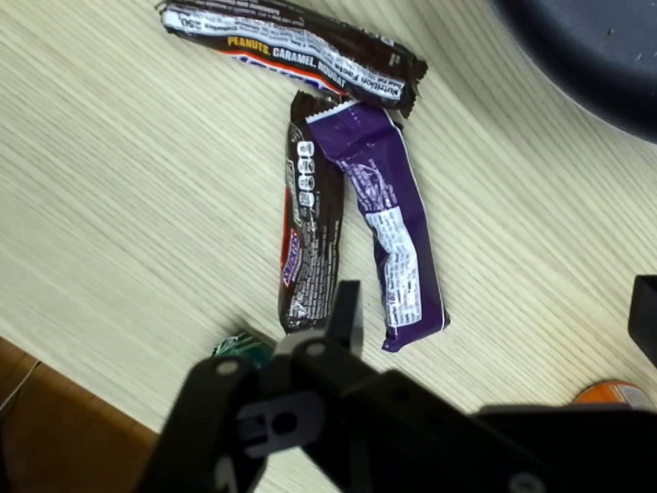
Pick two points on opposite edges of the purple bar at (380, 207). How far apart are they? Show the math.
Real size ≈ 13.6 cm
Opposite edges: (346, 103), (424, 337)
Apparent size = √((424 − 346)² + (337 − 103)²) = 247 px
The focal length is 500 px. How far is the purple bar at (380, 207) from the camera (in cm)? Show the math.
Distance from the camera = focal length × real size ÷ apparent size = 500 × 13.6 ÷ 247 = 27.5 cm
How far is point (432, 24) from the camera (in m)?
0.26
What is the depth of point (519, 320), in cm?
31.6
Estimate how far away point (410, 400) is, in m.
0.09
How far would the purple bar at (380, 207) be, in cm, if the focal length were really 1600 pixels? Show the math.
Distance from the camera = focal length × real size ÷ apparent size = 1600 × 13.6 ÷ 247 = 88.1 cm
